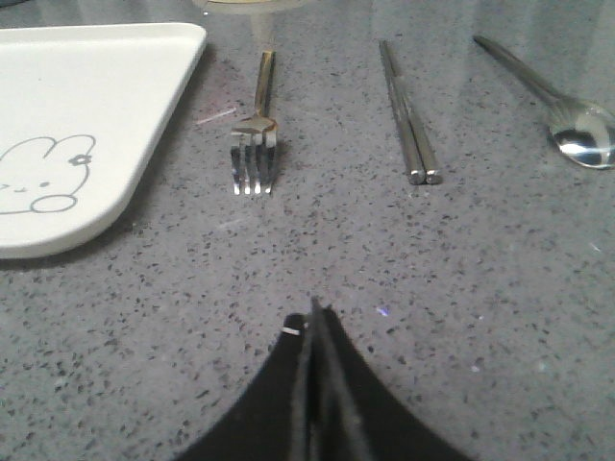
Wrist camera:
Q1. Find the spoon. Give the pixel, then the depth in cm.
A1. (x=567, y=110), 25.1 cm

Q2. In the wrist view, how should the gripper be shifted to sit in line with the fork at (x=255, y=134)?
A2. 2.8 cm left and 2.9 cm up

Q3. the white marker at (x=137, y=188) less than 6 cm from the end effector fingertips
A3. white marker not visible

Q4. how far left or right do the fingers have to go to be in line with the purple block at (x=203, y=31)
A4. not in view

